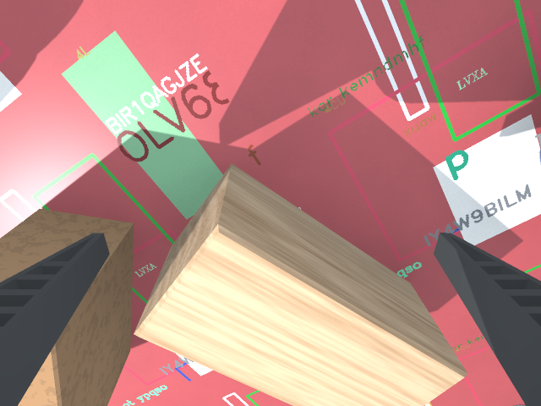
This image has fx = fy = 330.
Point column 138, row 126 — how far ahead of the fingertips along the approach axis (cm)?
Looks like 4.2cm.
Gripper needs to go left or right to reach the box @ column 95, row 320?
Left for the box @ column 95, row 320.
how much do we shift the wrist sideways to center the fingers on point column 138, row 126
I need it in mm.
Best guess: 49mm left.
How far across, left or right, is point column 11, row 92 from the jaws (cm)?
Around 9.1cm left.
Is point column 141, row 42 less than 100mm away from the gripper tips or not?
yep
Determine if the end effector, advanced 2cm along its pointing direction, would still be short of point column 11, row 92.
yep
